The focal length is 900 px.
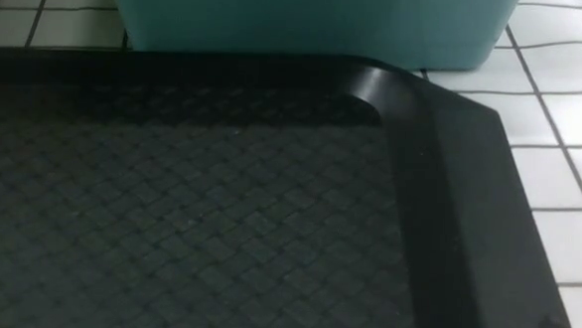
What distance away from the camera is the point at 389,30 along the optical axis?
1.342 ft

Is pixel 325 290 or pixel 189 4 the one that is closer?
pixel 325 290

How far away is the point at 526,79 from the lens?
0.431 m

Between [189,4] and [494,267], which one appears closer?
[494,267]

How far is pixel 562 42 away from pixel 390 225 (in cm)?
17.0

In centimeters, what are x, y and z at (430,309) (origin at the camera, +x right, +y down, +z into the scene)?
(4.7, 4.9, 30.9)

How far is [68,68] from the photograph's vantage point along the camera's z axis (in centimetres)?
41.3

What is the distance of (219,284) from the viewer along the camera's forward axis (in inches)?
12.46

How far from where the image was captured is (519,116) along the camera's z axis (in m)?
0.408

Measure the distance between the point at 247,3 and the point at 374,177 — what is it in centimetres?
9.7

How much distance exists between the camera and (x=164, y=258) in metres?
0.327

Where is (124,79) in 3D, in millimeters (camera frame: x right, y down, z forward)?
(-77, -39, 413)

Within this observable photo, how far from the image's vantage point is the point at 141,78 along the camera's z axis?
16.26 inches

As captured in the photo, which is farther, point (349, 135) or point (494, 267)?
point (349, 135)

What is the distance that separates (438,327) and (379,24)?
15.7cm

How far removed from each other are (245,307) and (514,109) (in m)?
0.172

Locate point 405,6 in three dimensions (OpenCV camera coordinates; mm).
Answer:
(50, -69, 397)

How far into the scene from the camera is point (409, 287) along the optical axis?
0.318 m

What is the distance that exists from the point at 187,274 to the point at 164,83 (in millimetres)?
122

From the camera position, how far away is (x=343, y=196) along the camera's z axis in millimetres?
356

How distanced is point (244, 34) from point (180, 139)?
2.48 inches
